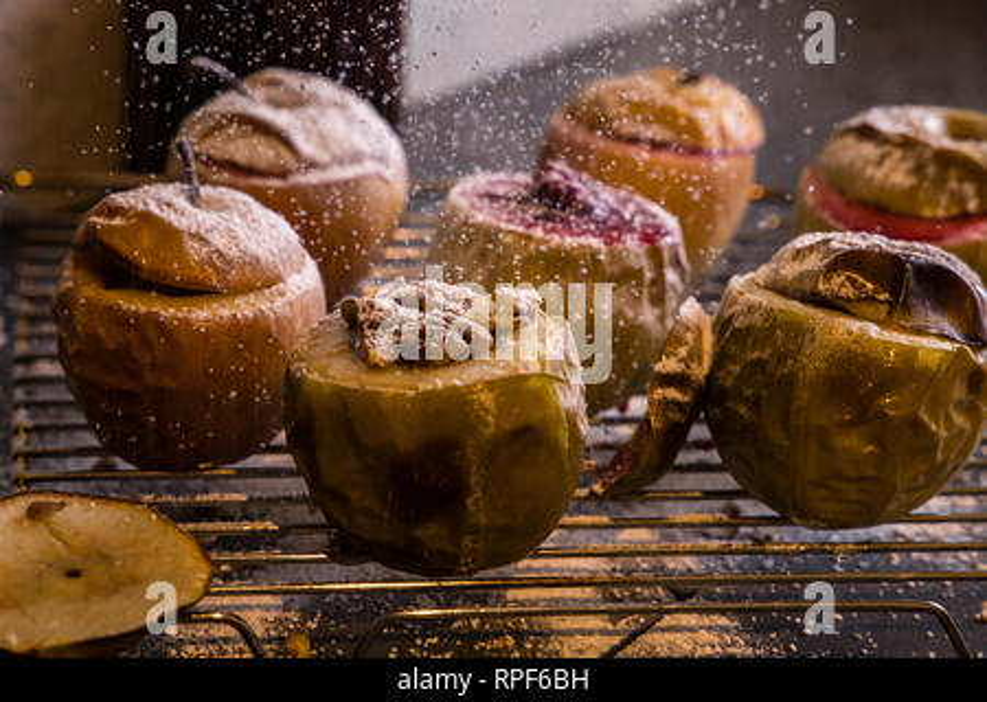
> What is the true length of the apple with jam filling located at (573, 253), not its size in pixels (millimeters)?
approximately 75 mm
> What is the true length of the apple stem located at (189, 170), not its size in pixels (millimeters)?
approximately 19 mm
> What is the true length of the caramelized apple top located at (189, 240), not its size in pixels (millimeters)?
approximately 61 mm
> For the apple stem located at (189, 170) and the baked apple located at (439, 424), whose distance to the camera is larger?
the apple stem
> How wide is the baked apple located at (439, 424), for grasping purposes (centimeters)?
approximately 7.5 cm
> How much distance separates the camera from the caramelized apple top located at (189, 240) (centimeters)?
approximately 43.0 cm
